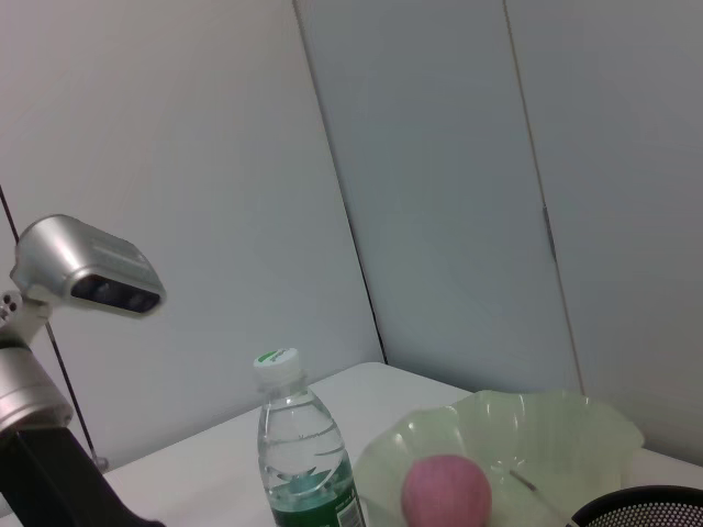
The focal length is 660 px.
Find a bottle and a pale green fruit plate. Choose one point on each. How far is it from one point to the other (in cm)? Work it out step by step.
Bottle: pixel (303, 458), depth: about 43.7 cm
Pale green fruit plate: pixel (562, 439), depth: about 55.1 cm
Offset across the image: about 20.5 cm
Depth offset = 55.1 - 43.7 = 11.4 cm
Straight-line distance = sqrt(offset across the image^2 + depth offset^2) = sqrt(20.5^2 + 11.4^2) = 23.5 cm
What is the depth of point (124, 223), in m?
0.797
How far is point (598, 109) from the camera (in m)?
0.510
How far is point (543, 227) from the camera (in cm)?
60.4
